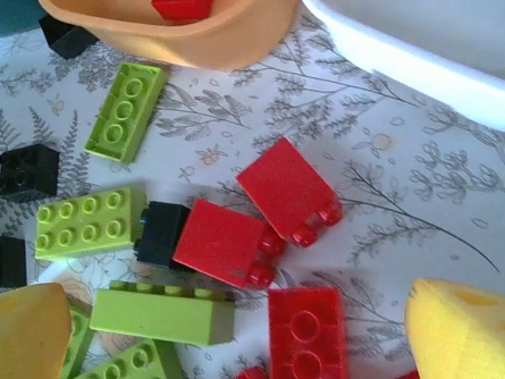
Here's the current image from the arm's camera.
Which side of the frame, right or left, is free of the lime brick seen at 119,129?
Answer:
Right
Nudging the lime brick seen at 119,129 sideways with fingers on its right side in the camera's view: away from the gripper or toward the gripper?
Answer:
Away from the gripper
